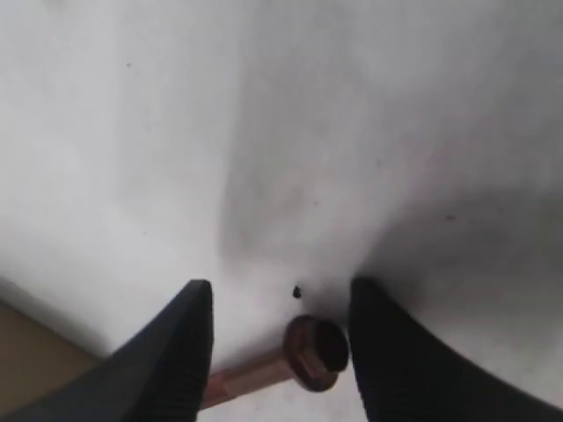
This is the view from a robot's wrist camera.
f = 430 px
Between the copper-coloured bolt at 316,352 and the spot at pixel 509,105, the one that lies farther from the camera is the copper-coloured bolt at 316,352.
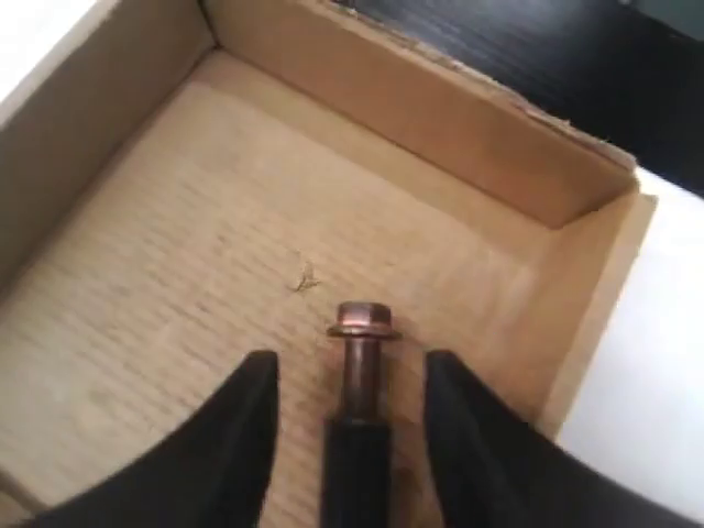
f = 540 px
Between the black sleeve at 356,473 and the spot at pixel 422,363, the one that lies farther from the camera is the spot at pixel 422,363.
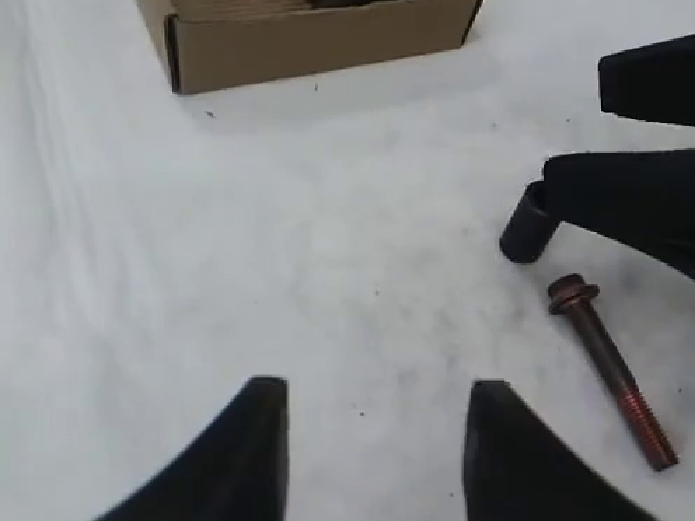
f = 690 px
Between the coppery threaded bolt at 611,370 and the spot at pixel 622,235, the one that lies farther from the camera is the coppery threaded bolt at 611,370.
